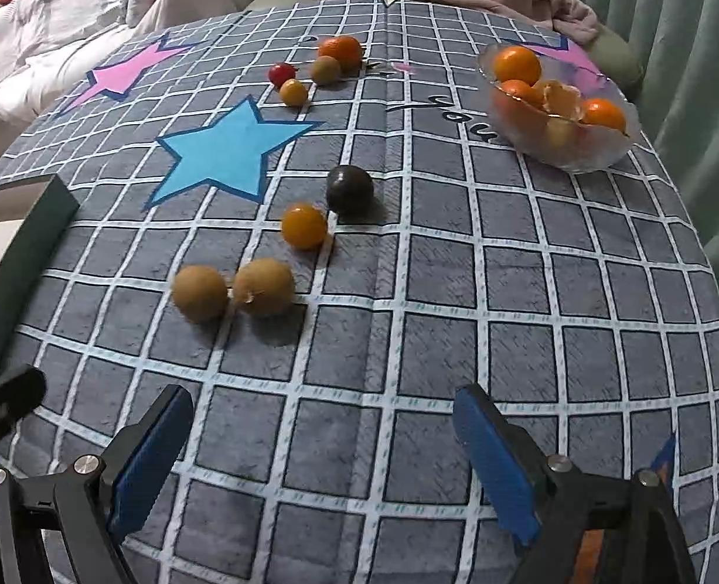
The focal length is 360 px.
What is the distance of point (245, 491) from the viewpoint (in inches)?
4.70

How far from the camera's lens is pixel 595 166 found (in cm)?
18.3

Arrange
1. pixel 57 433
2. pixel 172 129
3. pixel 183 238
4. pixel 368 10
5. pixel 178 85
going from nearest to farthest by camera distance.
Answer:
pixel 57 433 → pixel 183 238 → pixel 172 129 → pixel 178 85 → pixel 368 10

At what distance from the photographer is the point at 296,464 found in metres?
0.126

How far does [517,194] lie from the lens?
19.6 cm

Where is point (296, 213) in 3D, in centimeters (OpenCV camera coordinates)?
(-2.9, -3.7, 16.4)

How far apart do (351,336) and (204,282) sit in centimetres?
6.8

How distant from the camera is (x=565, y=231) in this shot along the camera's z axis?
0.596 feet

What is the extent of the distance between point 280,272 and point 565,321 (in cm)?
13.5

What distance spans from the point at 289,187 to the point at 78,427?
17.6 cm

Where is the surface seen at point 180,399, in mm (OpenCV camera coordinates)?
(-55, 34, 99)

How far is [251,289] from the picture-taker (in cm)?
14.2

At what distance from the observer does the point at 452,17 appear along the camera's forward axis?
0.368m

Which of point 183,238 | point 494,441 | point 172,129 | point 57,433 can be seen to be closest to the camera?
point 494,441

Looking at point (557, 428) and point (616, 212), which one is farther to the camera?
point (616, 212)

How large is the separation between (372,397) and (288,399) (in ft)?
0.112

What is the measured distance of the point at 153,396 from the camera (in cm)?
13.8

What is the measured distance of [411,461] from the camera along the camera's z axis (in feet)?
0.414

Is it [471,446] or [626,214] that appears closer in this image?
[471,446]

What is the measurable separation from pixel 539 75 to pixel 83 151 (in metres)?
0.397

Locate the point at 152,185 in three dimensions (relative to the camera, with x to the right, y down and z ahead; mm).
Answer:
(-140, -73, 209)

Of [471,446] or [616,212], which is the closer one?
[471,446]

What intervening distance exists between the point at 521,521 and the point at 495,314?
0.105m
